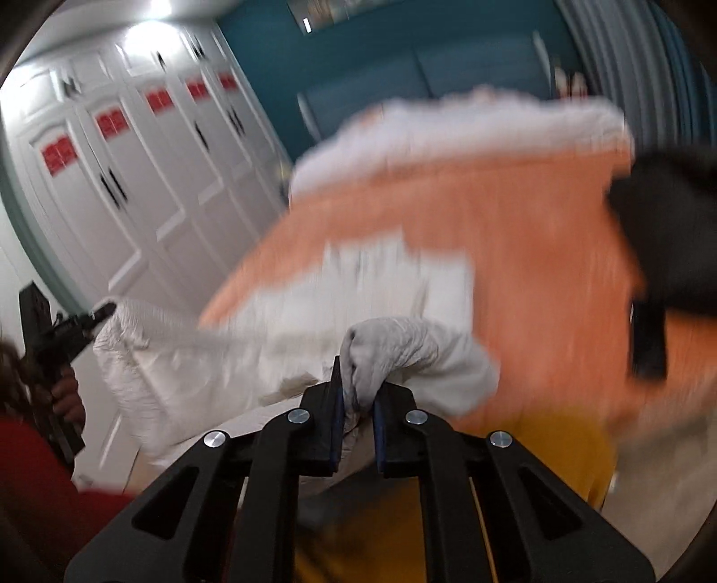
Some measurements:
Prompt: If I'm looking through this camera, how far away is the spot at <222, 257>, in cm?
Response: around 164.5 centimetres

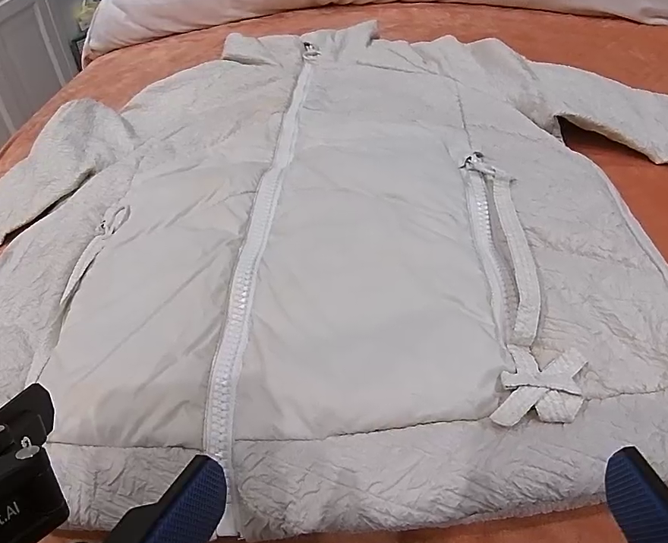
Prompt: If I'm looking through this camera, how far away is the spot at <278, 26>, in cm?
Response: around 82.7 centimetres

